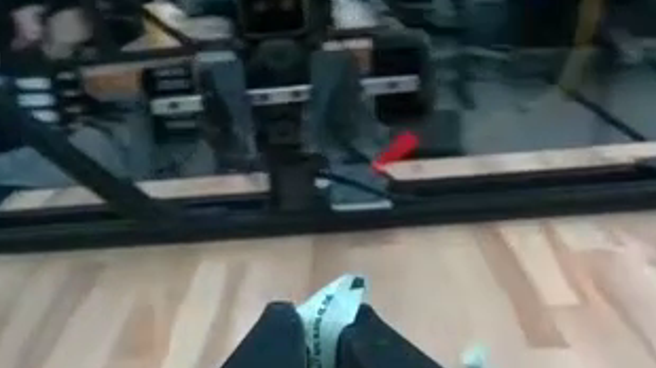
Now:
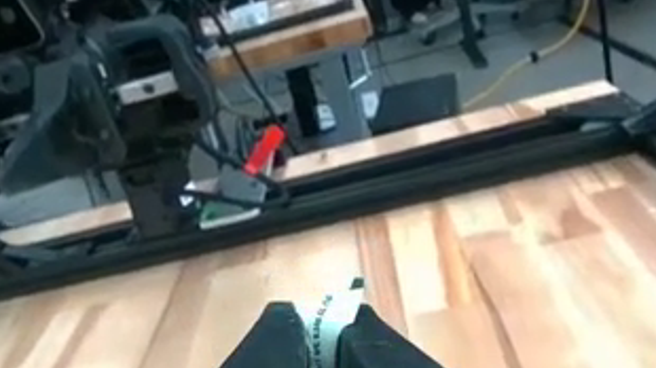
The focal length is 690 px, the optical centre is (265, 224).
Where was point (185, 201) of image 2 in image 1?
[320, 184]
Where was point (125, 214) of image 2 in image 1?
[240, 187]
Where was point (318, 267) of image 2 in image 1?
[446, 259]
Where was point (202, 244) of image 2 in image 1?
[331, 224]
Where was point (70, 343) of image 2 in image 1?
[227, 291]
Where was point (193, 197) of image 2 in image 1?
[330, 182]
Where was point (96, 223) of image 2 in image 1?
[215, 191]
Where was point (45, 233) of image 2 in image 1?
[168, 192]
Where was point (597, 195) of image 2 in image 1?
out of view
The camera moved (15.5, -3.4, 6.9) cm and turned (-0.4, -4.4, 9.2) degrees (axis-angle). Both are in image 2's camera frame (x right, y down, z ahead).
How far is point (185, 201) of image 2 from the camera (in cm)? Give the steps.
Same point in image 1: (320, 184)
Lens distortion: small
Without the rotation = (320, 184) rotated by (0.4, 4.4, -9.2) degrees = (366, 166)
Disparity in x = 366 − 185 = 181 px
Pixels from centre = 366 − 265 = 101 px
Depth = (focal length × move right − pixels from centre × move ahead) / disparity = (690 × 15.5 − 101 × 6.9) / 181 = (10695 − 696.9) / 181 = 9998.1 / 181 = 55.2 cm
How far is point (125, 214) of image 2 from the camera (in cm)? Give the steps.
Same point in image 1: (240, 187)
Lens distortion: small
Without the rotation = (240, 187) rotated by (0.4, 4.4, -9.2) degrees = (287, 182)
Disparity in x = 287 − 125 = 162 px
Pixels from centre = 287 − 265 = 22 px
Depth = (focal length × move right − pixels from centre × move ahead) / disparity = (690 × 15.5 − 22 × 6.9) / 162 = (10695 − 151.8) / 162 = 10543.2 / 162 = 65.1 cm
